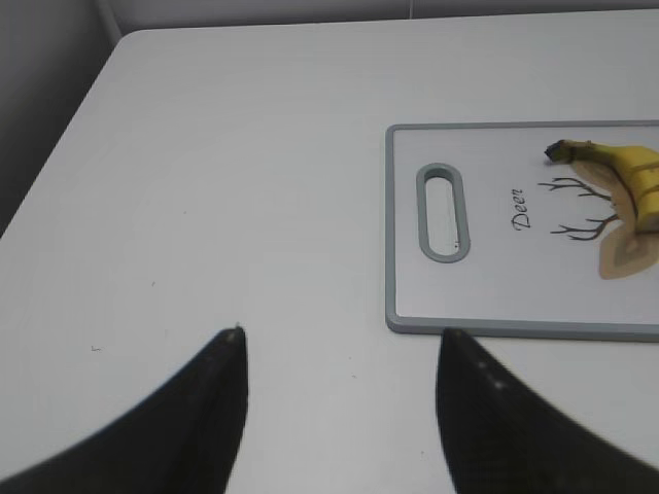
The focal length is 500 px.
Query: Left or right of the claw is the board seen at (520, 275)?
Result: Right, as far as I can tell.
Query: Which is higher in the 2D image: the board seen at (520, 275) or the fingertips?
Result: The board seen at (520, 275) is higher in the 2D image.
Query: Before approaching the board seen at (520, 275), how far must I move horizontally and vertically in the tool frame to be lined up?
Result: You'd move 13.8 centimeters to the right and 9.3 centimeters down.
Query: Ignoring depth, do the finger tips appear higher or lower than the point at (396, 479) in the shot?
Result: In the shot, the finger tips appear higher than the point at (396, 479).
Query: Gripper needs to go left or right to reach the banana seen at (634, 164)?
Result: Right, that's it.
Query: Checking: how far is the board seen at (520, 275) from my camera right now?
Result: It's roughly 38.3 centimeters from the lens.
